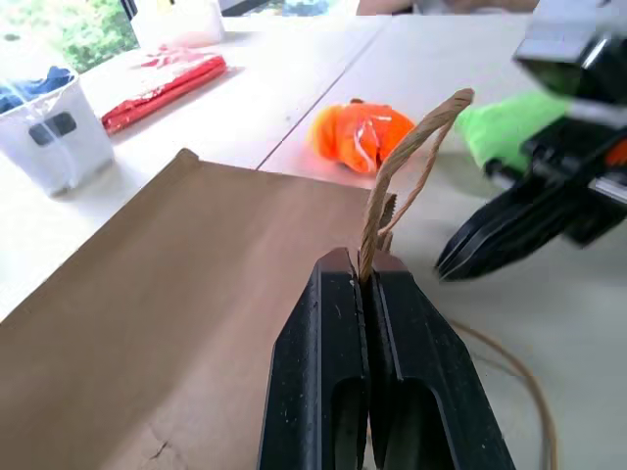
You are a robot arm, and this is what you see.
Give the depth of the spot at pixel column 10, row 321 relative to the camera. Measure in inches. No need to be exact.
8 inches
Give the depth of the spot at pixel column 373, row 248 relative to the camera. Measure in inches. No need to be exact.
3 inches
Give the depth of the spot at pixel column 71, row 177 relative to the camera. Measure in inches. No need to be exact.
15 inches
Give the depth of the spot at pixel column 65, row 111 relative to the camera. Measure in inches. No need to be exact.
14 inches
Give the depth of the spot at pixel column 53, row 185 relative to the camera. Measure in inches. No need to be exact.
15 inches
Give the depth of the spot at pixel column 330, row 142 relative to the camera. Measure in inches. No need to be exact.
13 inches
